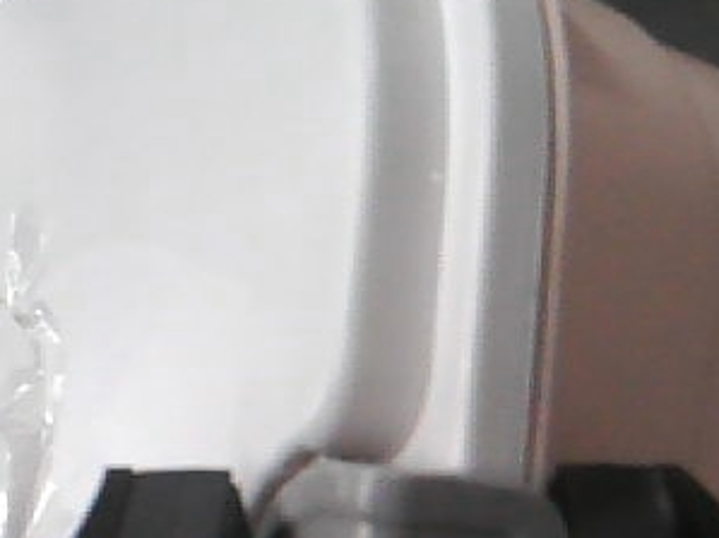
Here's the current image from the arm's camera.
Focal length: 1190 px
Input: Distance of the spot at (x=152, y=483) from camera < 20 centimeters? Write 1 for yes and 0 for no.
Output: 1
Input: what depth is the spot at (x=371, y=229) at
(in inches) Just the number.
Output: 4.1
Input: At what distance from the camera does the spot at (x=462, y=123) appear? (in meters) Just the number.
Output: 0.107
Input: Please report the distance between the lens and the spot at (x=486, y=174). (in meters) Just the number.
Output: 0.104
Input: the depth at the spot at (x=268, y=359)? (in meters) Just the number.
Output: 0.112
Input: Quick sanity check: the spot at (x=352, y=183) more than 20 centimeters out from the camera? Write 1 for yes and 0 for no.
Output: 0
